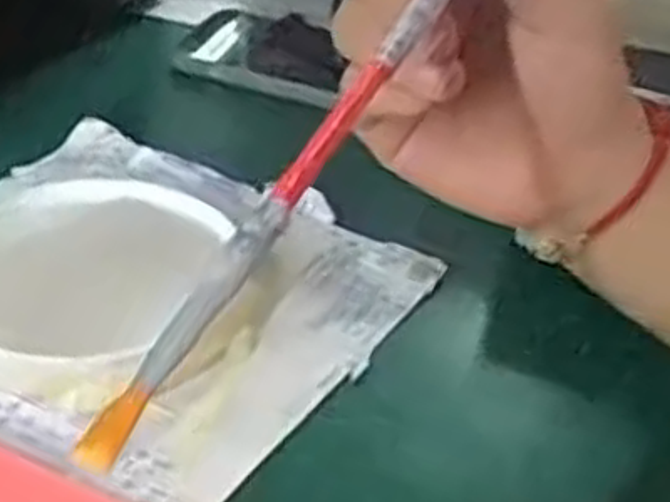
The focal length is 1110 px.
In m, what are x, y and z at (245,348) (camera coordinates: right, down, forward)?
(-0.033, 0.036, 0.415)

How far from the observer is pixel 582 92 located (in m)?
0.317

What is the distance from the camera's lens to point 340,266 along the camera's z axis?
1.531 ft

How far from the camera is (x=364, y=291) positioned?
45.3cm

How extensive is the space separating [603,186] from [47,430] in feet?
0.654

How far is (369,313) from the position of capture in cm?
44.1

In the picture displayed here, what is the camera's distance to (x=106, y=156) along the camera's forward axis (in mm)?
526

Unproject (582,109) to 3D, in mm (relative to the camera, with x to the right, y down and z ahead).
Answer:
(72, -41, 321)

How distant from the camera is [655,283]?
14.56 inches

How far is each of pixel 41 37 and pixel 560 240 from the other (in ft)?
1.326

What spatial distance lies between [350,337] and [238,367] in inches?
1.83

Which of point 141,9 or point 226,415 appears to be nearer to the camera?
point 226,415

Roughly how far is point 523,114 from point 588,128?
2.2 centimetres

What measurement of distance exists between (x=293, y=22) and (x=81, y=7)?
5.04 inches

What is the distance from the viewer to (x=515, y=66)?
307 mm

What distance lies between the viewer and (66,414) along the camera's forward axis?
380 millimetres

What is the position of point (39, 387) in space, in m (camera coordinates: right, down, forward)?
(-0.101, 0.046, 0.383)

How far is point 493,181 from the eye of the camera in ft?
1.098

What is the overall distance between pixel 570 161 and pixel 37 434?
0.197 m
